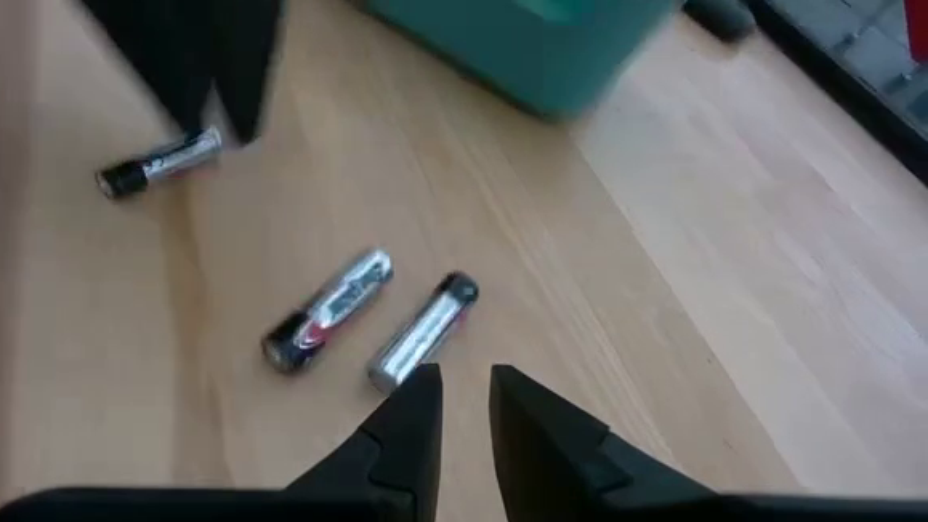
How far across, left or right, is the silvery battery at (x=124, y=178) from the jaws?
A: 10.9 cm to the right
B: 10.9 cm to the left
B
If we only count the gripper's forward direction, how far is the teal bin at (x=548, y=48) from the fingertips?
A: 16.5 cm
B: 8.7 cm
A
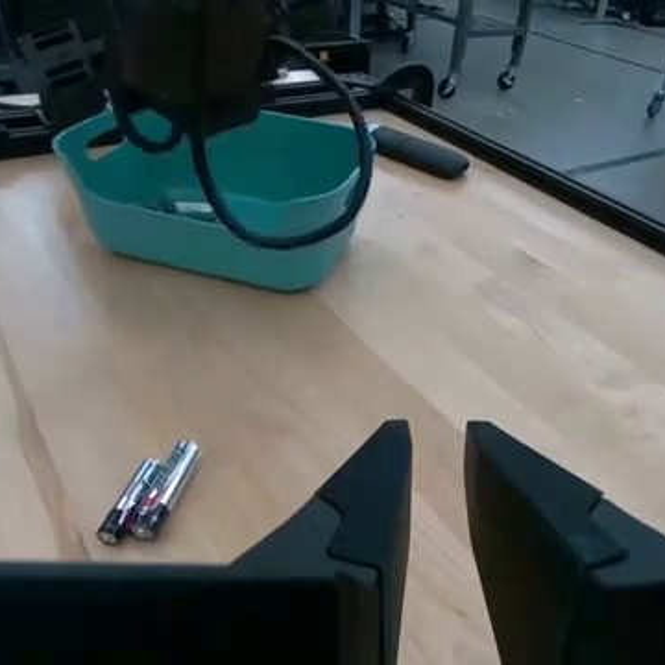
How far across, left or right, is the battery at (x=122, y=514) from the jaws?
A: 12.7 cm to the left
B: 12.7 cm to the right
A
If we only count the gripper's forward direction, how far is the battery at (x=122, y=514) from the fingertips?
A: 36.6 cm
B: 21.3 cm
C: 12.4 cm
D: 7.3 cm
C
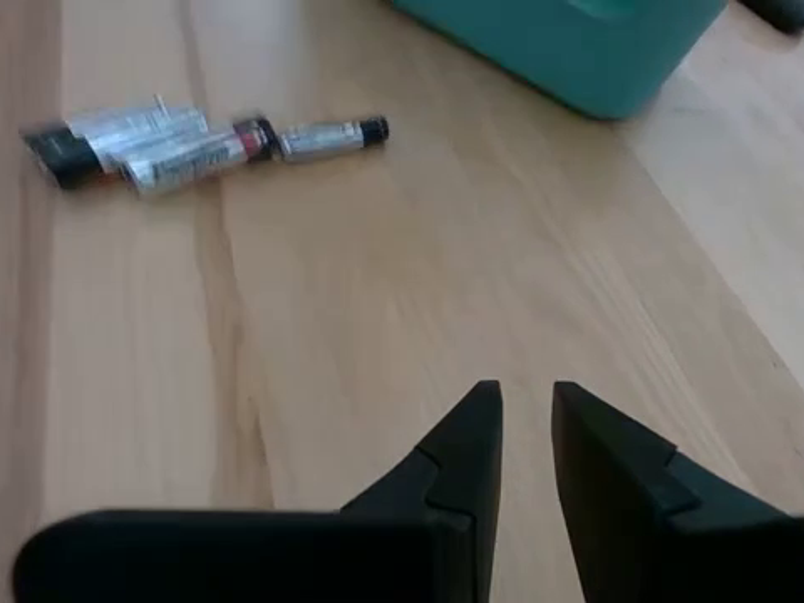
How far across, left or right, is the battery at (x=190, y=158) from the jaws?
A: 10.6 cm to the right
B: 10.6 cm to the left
B
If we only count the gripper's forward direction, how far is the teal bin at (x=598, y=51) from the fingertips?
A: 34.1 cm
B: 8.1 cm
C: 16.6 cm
C
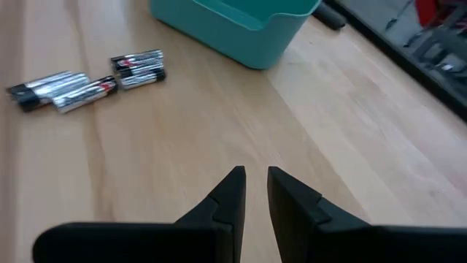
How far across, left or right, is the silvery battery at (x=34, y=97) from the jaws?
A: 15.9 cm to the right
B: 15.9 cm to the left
B
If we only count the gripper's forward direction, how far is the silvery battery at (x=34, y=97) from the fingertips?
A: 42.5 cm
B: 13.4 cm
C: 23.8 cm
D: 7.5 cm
D
